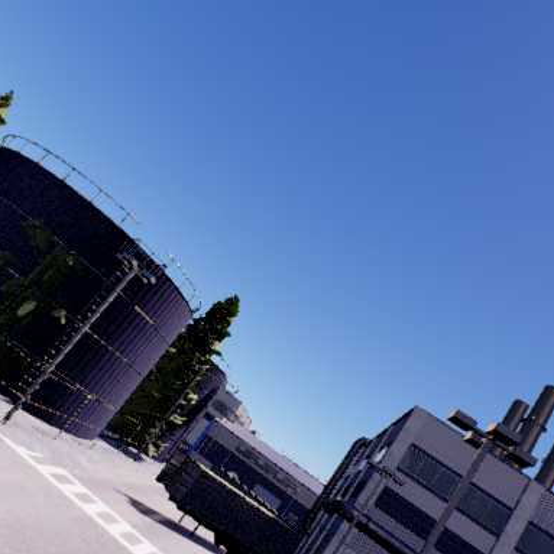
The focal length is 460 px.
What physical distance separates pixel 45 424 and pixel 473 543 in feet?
89.2

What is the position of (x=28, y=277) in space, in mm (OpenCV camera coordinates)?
(-14545, 165, 26495)

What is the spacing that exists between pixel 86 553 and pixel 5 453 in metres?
6.27

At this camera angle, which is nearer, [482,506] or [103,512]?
[103,512]

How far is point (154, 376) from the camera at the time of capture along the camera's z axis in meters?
41.1

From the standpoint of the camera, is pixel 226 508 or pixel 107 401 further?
pixel 107 401

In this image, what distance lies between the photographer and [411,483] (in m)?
28.3

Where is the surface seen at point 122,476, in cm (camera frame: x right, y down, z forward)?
(-1032, 1334, 2854)

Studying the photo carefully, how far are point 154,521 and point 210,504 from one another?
3.78m

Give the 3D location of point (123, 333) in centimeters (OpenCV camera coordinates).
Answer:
(-1020, 391, 2989)

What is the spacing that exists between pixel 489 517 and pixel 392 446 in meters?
7.05

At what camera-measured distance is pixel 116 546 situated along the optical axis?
16000mm

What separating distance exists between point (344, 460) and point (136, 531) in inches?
1378

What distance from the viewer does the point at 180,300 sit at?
33.3 m

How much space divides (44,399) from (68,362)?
2.69 metres

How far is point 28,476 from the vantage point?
16.5 m

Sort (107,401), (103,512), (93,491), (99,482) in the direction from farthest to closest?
1. (107,401)
2. (99,482)
3. (93,491)
4. (103,512)

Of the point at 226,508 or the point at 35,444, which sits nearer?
the point at 35,444

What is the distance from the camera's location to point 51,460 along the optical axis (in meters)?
20.6

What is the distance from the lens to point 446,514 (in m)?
12.1

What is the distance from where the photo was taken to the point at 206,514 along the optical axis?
84.5 ft

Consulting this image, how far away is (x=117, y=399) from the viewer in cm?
3220

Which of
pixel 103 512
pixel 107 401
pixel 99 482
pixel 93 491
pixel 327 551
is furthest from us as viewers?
pixel 107 401
